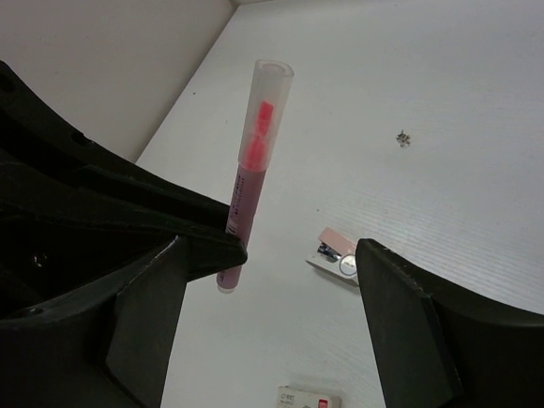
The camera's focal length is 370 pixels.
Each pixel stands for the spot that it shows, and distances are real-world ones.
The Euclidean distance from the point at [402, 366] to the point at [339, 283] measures 275 millimetres.
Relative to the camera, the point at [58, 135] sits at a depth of 144 millimetres.
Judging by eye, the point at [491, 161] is 344 millimetres from the camera.
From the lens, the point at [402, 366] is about 98 millimetres away.
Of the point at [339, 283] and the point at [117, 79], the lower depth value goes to the point at [339, 283].
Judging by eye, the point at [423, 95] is 419 millimetres from the camera.
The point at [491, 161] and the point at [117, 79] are 604 millimetres apart.
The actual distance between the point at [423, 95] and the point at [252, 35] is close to 397 millimetres.
